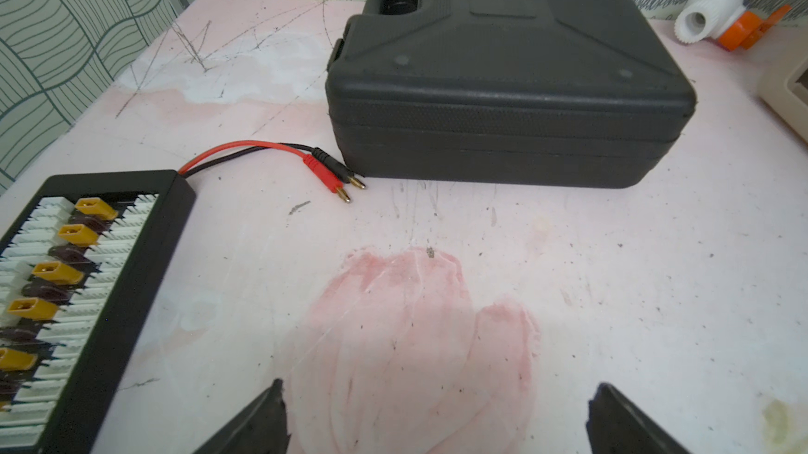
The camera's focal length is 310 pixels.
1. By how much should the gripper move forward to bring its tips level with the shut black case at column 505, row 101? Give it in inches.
3.8
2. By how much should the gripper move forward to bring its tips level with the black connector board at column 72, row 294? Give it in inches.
1.8
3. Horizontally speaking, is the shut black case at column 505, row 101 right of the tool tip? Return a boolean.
true
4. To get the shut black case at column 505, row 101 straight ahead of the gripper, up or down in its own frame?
up
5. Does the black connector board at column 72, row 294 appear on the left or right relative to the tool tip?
left
